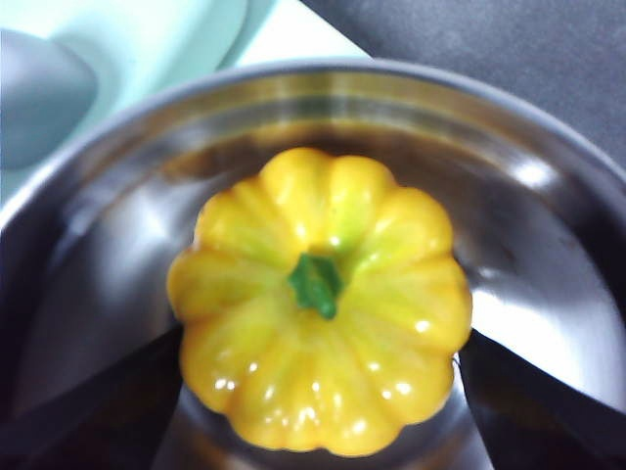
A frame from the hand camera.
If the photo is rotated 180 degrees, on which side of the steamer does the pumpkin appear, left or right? Right
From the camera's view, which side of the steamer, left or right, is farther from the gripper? Right
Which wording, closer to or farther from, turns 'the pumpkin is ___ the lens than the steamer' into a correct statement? Closer to
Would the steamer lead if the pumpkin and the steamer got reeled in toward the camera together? No
